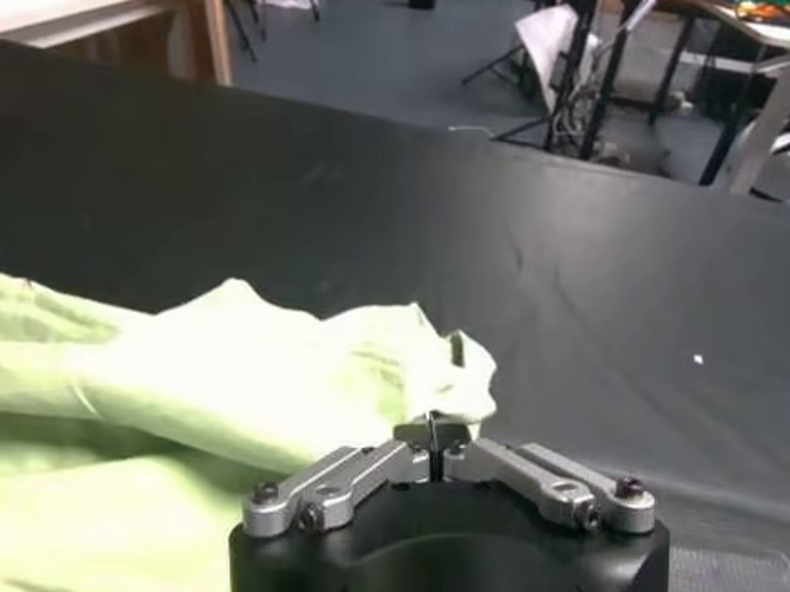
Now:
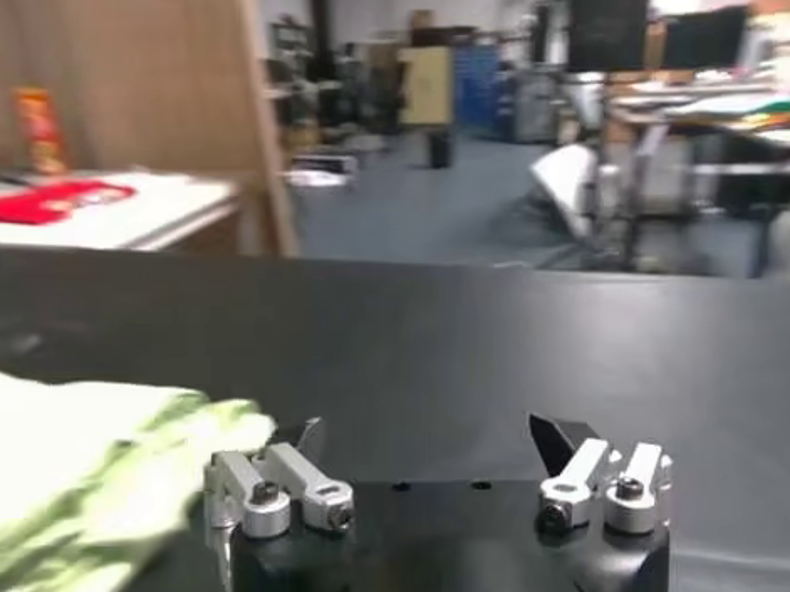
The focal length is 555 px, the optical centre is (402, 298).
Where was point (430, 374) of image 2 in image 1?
[309, 231]
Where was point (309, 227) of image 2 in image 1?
[263, 53]
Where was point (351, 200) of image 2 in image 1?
[316, 29]
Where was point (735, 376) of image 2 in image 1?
[620, 277]
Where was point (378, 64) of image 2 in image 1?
out of view
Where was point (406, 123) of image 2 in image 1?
out of view
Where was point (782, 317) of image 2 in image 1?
[689, 224]
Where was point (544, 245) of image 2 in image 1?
[509, 114]
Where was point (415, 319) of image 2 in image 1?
[312, 169]
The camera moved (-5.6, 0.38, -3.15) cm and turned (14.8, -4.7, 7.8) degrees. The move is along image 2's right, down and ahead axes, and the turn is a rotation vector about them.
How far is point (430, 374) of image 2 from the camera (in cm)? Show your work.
Same point in image 1: (309, 231)
Lens distortion: small
Without the rotation = (309, 231) rotated by (-14.8, 4.7, -7.8) degrees = (357, 385)
Parallax in x = 357 − 430 = -73 px
Pixels from centre = 357 − 402 = -45 px
Depth = (focal length × move right − pixels from centre × move ahead) ÷ parallax = (555 × (-5.6) − (-45) × (-3.15)) ÷ (-73) = (-3108 − 141.75) ÷ (-73) = -3249.75 ÷ (-73) = 44.5 cm
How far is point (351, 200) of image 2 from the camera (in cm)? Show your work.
Same point in image 1: (316, 29)
Lens distortion: small
Without the rotation = (316, 29) rotated by (-14.8, 4.7, -7.8) degrees = (344, 201)
Parallax in x = 344 − 351 = -7 px, too small to triangulate
Estimated depth ≈ 429.7 cm
